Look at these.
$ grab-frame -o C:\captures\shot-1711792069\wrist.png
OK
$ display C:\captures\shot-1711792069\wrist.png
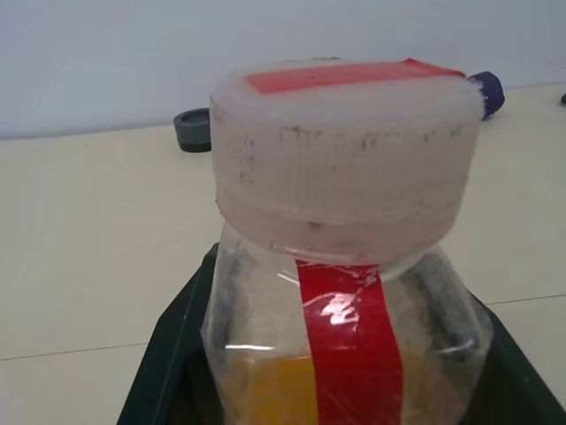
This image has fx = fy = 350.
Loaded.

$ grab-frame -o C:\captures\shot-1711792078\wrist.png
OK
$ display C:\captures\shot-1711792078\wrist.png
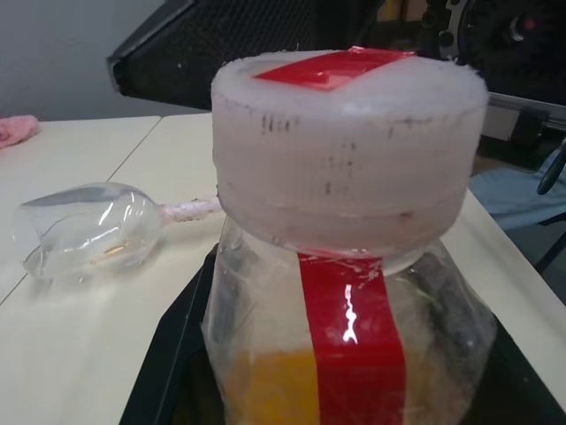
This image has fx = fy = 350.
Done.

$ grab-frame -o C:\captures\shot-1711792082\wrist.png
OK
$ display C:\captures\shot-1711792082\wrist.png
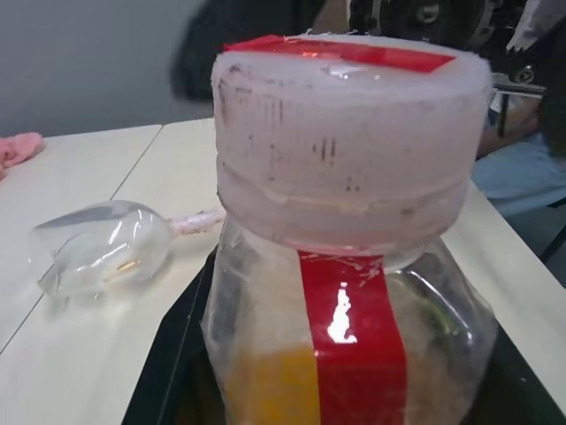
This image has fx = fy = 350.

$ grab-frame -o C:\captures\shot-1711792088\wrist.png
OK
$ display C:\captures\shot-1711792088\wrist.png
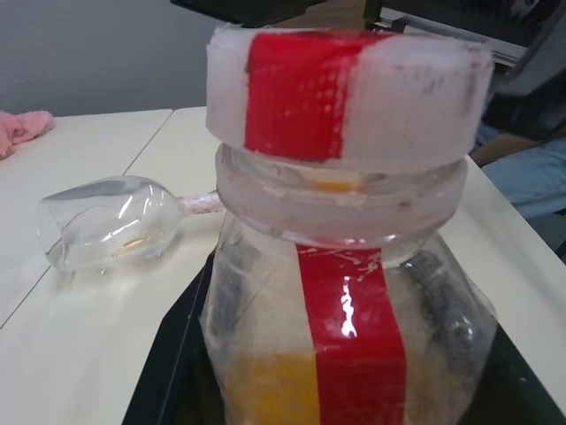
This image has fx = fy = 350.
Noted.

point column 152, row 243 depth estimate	10 inches
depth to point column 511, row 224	11 inches
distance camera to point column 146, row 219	10 inches
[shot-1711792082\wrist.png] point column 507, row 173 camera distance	35 inches
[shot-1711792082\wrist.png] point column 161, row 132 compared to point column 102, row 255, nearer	Point column 102, row 255
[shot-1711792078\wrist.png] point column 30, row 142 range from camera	21 inches
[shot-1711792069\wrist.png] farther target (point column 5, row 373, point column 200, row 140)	Point column 200, row 140
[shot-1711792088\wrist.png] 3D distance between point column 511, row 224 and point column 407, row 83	11 inches
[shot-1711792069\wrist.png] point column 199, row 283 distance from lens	3 inches
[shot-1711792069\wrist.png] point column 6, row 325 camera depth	9 inches
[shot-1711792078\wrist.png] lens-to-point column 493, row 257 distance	11 inches
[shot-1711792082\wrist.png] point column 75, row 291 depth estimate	10 inches
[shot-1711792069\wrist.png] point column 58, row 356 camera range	8 inches
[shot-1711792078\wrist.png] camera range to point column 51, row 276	10 inches
